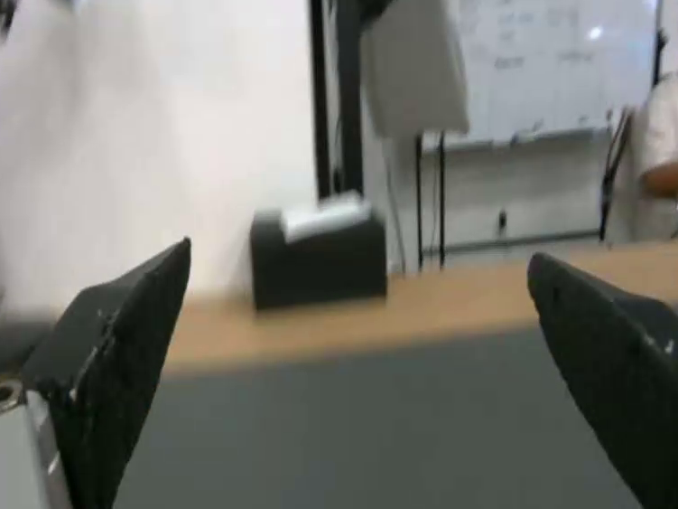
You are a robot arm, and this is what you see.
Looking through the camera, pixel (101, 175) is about twenty-eight inches away.
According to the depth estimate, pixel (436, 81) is sixty-nine inches from the camera.
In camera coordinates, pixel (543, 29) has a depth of one hundred twelve inches.
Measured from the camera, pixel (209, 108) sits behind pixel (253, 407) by eleven inches.
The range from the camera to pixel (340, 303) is twenty-six inches.
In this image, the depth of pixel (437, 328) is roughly twenty-two inches.
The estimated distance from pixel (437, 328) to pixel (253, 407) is ten inches.
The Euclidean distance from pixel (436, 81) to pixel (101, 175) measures fifty-four inches.
